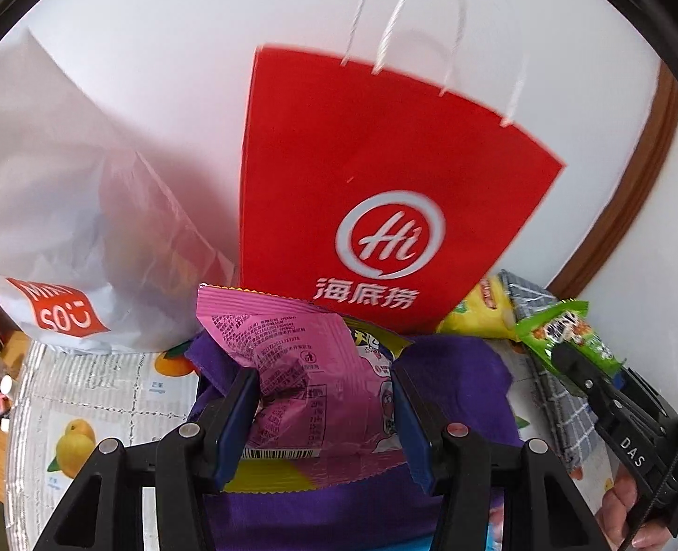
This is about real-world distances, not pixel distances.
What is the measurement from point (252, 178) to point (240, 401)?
0.13 meters

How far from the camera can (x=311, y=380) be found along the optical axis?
0.09 metres

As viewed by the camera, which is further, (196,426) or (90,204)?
(90,204)

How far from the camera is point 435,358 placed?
32.1 cm

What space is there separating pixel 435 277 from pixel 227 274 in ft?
0.73

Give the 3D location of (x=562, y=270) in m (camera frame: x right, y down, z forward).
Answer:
(0.528, -0.026, 0.529)

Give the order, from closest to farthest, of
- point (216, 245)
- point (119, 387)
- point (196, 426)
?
point (196, 426) < point (119, 387) < point (216, 245)

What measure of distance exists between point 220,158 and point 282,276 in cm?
14.5

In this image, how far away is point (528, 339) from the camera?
17.1 centimetres

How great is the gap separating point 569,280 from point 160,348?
0.77 meters

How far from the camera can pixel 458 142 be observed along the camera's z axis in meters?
0.16

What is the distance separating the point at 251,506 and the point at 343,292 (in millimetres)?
207

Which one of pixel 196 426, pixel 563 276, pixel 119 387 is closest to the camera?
pixel 196 426

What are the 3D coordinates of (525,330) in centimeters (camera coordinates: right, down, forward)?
(13.6, 3.6, 17.4)

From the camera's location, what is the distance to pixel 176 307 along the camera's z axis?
0.22 meters

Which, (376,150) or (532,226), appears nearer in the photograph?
(376,150)

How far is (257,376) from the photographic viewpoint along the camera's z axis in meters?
0.10

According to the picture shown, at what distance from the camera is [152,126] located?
212 millimetres

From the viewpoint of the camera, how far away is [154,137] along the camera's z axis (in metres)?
0.22

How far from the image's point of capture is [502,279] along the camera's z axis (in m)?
0.46

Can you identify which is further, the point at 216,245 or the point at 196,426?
the point at 216,245

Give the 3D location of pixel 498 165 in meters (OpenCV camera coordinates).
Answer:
(0.111, -0.079, 0.169)

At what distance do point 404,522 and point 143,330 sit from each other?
28.5 cm
